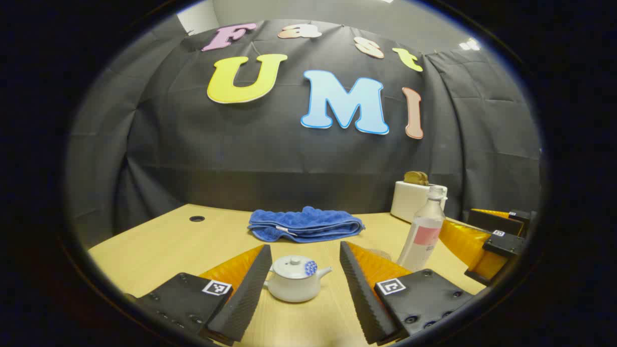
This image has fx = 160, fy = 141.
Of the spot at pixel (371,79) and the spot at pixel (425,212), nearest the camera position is the spot at pixel (425,212).
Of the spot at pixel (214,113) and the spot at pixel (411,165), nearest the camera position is the spot at pixel (214,113).
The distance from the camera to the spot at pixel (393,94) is 59.1 centimeters.
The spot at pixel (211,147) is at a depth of 54.3 centimeters.
